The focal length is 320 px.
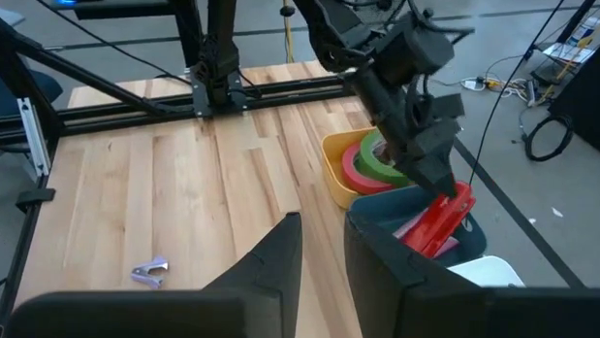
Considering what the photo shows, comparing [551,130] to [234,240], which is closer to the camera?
[234,240]

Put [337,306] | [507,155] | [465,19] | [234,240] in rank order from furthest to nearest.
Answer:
[465,19] > [507,155] > [234,240] > [337,306]

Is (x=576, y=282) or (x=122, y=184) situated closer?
(x=122, y=184)

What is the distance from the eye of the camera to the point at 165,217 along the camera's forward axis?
1.879 feet

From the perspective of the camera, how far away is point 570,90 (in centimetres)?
206.9

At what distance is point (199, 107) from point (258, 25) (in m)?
2.482

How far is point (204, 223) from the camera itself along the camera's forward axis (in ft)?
1.872

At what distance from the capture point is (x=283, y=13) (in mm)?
1301

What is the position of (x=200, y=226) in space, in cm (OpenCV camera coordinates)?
(-18.1, 10.5, 56.6)

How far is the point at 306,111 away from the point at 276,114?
0.252 ft

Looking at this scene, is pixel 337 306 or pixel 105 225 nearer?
pixel 337 306

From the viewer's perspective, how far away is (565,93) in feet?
6.908

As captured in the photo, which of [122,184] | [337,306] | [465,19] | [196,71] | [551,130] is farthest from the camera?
[465,19]

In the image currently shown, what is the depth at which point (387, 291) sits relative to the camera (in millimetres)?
70

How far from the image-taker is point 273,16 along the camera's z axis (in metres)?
3.071

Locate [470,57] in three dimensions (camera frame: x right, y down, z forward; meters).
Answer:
(1.478, -0.962, 2.732)

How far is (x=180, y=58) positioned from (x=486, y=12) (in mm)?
3168

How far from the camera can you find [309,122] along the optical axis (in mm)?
768

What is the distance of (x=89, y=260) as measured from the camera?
20.13 inches

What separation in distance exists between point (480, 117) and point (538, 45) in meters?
1.172

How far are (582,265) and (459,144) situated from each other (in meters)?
0.861

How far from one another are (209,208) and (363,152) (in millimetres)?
308

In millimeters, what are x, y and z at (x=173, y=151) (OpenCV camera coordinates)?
(-277, -39, 681)
